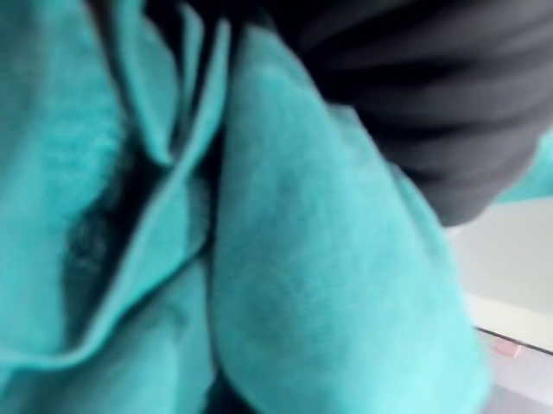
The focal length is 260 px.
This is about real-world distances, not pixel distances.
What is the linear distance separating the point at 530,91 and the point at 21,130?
0.100 meters

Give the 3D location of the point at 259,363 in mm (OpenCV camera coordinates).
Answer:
(-4, 28, 48)

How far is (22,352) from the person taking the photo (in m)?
0.032

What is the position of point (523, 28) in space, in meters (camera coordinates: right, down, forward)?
(0.042, -0.032, 0.044)

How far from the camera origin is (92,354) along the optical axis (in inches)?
1.63

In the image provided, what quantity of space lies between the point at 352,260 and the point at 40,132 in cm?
4.8

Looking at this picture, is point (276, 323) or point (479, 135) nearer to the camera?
point (276, 323)

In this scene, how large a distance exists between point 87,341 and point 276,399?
34mm

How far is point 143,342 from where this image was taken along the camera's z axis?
1.67 inches

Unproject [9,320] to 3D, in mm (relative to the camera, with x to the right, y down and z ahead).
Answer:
(-33, 13, 31)

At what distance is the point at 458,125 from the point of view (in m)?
0.062

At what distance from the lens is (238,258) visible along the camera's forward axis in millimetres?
47

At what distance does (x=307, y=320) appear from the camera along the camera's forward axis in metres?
0.045

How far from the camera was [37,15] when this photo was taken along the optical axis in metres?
0.031

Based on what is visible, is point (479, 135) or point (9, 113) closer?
point (9, 113)

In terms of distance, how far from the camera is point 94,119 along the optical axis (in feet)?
0.125

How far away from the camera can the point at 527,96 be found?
0.065 m

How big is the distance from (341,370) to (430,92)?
2.34 inches

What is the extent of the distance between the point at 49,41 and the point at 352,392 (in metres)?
0.069

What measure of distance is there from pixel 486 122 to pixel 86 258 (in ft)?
0.292

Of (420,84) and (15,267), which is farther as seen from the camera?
(420,84)
